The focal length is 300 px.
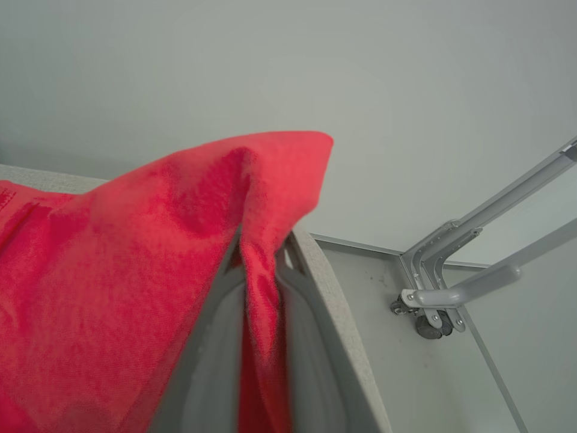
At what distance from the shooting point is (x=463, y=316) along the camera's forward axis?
787 millimetres

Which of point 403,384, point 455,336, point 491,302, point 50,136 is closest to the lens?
point 50,136

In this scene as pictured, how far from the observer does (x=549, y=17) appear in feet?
1.35

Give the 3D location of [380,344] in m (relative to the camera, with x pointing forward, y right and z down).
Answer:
(0.705, 0.215, 0.300)

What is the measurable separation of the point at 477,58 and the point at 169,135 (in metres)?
0.49

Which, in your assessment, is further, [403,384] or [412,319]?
[412,319]

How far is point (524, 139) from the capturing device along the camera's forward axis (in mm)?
594

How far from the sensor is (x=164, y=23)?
0.33 metres

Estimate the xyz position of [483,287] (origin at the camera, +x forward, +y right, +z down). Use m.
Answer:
(0.750, 0.480, 0.174)

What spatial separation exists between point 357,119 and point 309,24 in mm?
176

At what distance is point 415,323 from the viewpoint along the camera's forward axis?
30.64 inches

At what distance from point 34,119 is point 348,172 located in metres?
0.53

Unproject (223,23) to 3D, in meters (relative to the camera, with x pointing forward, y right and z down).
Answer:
(0.344, -0.080, -0.235)

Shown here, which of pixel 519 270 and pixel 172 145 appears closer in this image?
pixel 172 145

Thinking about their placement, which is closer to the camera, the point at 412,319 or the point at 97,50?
the point at 97,50

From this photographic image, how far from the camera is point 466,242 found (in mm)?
793

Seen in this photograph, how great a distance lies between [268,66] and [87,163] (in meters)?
0.34

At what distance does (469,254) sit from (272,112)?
755mm

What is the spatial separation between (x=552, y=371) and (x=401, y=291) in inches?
12.54

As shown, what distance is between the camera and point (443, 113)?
51.4 centimetres

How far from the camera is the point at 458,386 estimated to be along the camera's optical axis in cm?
73.2

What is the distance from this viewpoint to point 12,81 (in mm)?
338

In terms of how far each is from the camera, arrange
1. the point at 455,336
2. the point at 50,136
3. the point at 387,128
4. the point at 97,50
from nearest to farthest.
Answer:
the point at 97,50 → the point at 50,136 → the point at 387,128 → the point at 455,336
